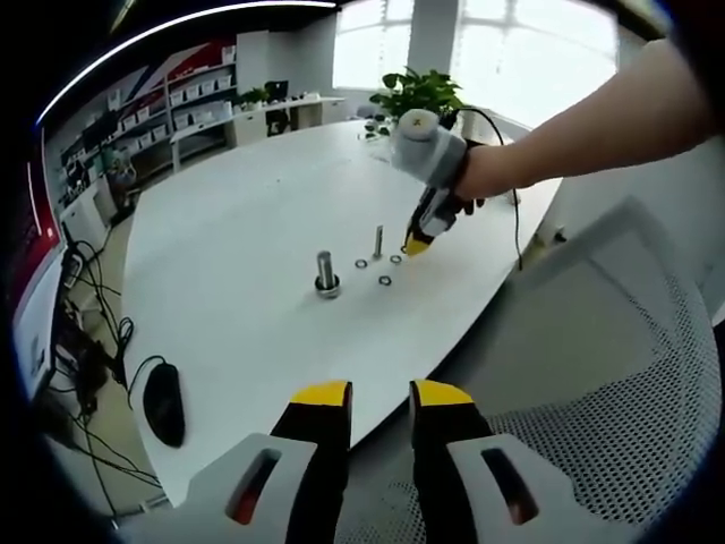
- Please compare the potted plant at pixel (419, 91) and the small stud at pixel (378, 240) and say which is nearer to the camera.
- the small stud
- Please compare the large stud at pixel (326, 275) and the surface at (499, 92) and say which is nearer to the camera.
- the large stud at pixel (326, 275)
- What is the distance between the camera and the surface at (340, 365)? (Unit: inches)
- 10.5 inches
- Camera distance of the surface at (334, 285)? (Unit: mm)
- 327 millimetres
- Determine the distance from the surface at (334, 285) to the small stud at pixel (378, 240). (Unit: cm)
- 9.9 centimetres
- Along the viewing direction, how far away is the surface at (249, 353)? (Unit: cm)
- 26.4 centimetres
